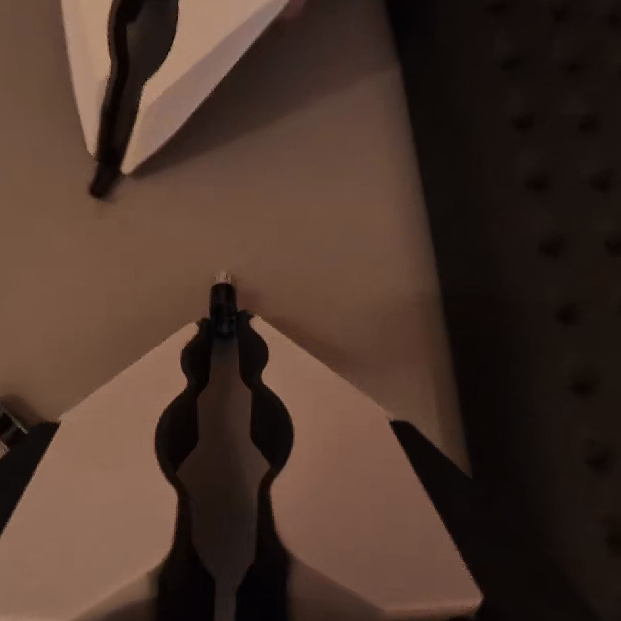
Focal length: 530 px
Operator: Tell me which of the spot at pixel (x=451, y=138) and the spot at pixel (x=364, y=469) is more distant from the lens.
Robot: spot at pixel (x=451, y=138)
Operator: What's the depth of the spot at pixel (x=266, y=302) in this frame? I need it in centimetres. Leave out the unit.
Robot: 16.7
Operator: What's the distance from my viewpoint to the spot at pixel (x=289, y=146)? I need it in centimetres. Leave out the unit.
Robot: 18.6
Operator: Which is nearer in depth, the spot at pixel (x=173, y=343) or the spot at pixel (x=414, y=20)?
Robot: spot at pixel (x=173, y=343)
